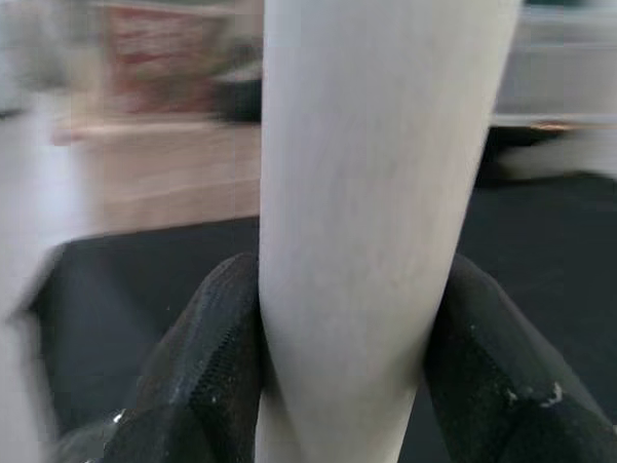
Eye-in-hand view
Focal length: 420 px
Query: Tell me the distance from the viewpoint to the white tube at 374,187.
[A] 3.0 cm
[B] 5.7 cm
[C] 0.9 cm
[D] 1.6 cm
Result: B
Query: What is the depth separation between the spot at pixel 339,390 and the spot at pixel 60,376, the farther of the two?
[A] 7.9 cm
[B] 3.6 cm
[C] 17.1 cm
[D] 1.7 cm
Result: C
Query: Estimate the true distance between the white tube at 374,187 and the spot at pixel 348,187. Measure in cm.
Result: 0.3 cm
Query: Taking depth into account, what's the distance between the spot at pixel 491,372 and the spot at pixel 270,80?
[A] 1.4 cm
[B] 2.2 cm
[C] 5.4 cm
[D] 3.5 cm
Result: C
